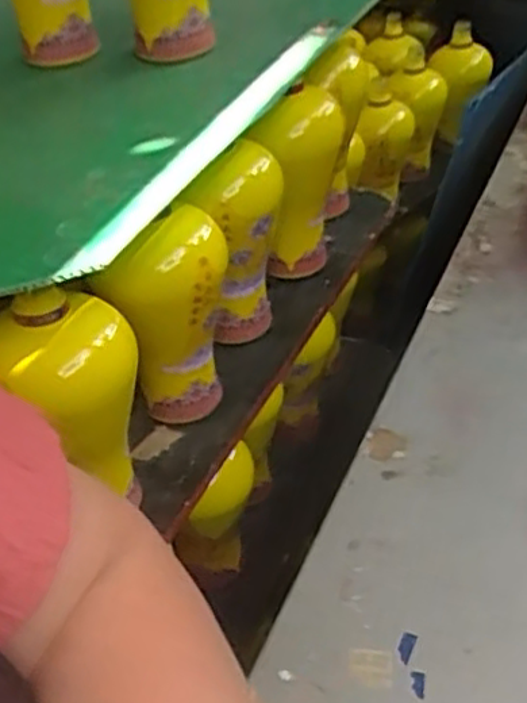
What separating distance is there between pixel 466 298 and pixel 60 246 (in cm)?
35.1

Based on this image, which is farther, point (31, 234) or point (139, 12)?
point (139, 12)

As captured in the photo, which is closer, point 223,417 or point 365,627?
point 365,627

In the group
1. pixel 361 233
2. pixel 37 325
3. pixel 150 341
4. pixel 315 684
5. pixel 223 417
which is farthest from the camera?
pixel 361 233

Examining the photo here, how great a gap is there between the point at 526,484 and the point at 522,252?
276 millimetres

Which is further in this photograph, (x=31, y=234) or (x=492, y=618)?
(x=31, y=234)

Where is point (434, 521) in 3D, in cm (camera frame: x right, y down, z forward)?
(10.4, 10.5, 50.1)

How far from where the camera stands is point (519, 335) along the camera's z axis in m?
0.66

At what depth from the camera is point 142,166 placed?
56.5cm

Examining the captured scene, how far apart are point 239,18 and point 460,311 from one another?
1.038 ft

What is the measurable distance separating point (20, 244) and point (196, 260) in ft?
0.47

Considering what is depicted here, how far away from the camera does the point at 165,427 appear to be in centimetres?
69.4

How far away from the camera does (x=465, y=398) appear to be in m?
0.60

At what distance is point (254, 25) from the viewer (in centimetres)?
73.2

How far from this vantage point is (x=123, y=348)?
53.9 cm

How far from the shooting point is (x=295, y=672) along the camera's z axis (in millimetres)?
416

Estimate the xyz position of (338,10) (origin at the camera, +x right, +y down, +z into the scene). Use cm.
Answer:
(6.2, -28.9, 76.7)

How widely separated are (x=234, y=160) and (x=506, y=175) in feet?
0.98

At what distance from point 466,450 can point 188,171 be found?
0.26 m

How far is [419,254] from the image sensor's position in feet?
4.97

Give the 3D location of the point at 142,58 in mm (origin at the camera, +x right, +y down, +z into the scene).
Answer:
(-101, -235, 706)

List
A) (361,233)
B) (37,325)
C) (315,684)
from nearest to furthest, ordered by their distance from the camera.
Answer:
1. (315,684)
2. (37,325)
3. (361,233)

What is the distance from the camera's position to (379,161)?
126.1 centimetres
